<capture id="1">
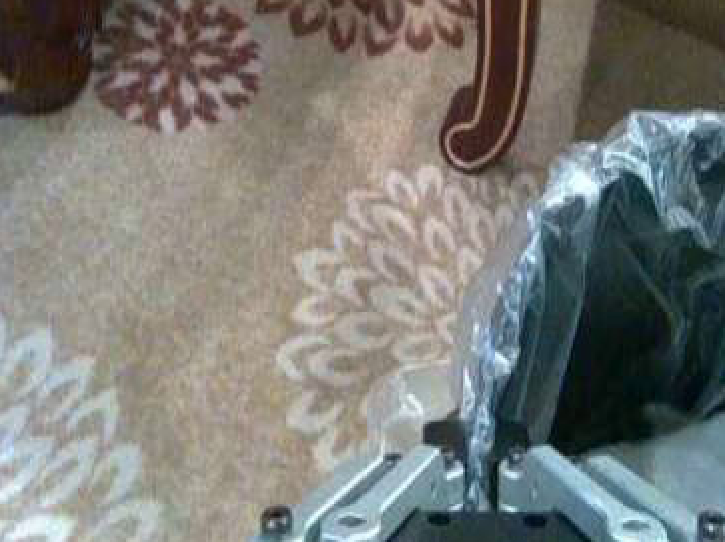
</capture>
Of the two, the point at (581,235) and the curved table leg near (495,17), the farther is the curved table leg near (495,17).
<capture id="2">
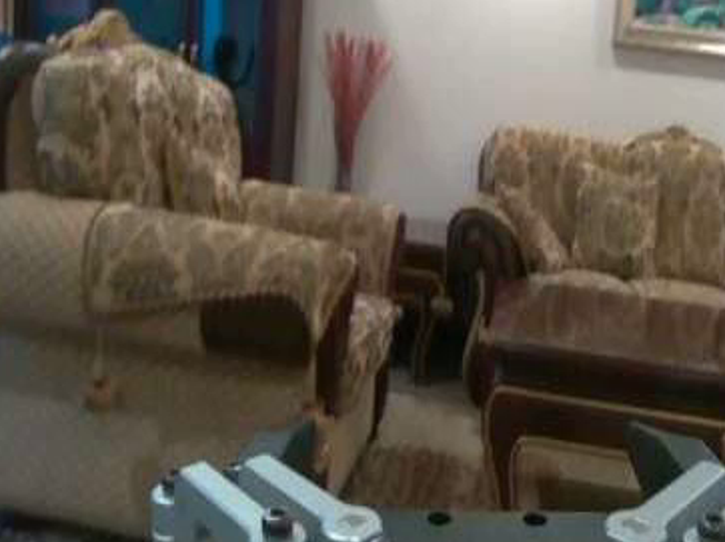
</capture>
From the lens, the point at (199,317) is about 150 cm away.
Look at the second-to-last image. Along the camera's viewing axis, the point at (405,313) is 73 cm out.
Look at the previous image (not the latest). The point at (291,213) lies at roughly 78 cm from the camera.
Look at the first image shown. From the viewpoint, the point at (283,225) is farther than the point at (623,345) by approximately 54 cm.
